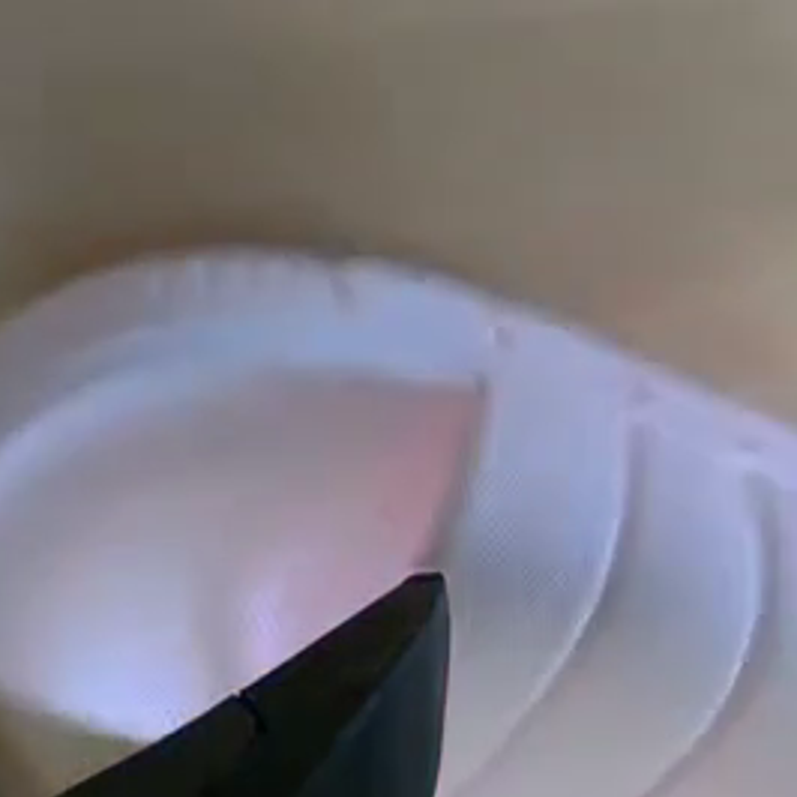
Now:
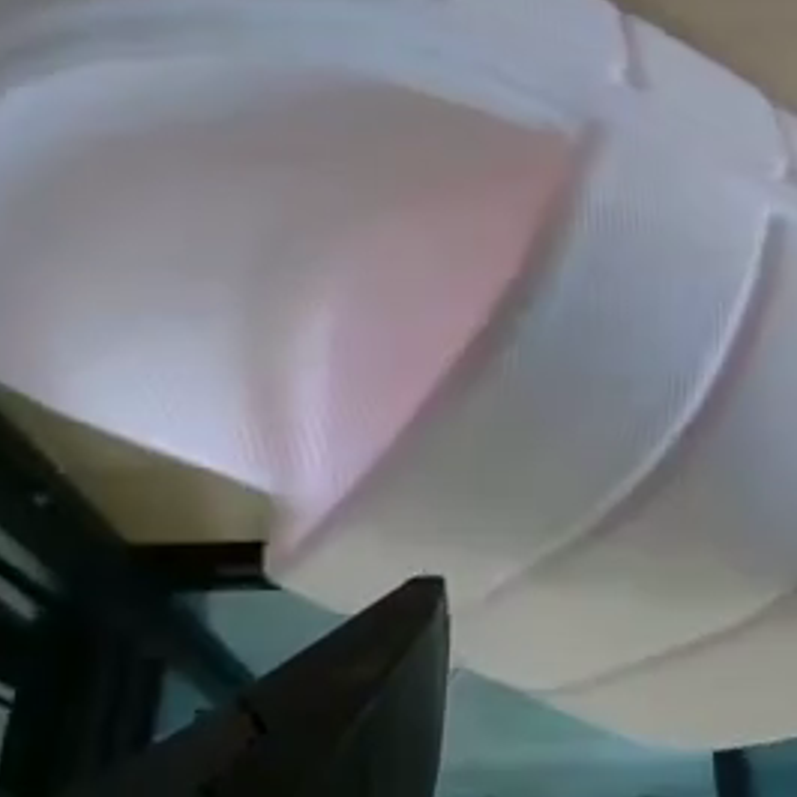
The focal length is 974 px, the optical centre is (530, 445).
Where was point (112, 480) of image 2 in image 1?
out of view
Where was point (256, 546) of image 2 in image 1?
out of view
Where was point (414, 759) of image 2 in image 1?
on the gripper
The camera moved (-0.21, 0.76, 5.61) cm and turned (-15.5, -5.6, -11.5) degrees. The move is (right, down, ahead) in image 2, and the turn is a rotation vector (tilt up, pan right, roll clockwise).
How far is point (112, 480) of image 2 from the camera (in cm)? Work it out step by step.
In image 1: out of view, so can't triangulate
Estimated depth ~ 22.5 cm
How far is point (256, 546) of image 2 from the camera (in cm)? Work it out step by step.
In image 1: out of view, so can't triangulate
Estimated depth ~ 25.3 cm
